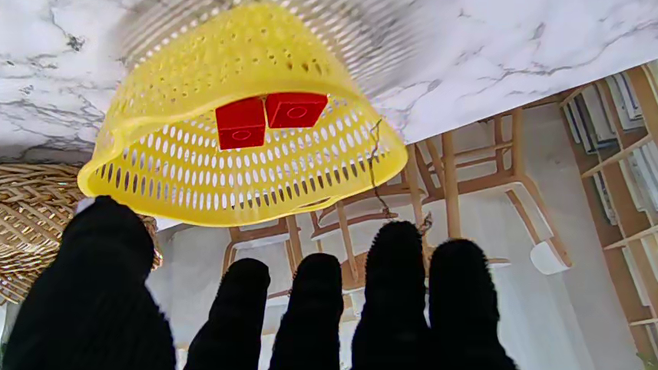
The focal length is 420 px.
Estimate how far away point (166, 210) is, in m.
0.289
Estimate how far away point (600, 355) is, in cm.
57.4
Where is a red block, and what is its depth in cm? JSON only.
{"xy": [295, 109], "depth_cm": 26.3}
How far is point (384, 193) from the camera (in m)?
0.722
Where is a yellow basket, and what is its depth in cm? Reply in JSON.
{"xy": [247, 53], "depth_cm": 17.8}
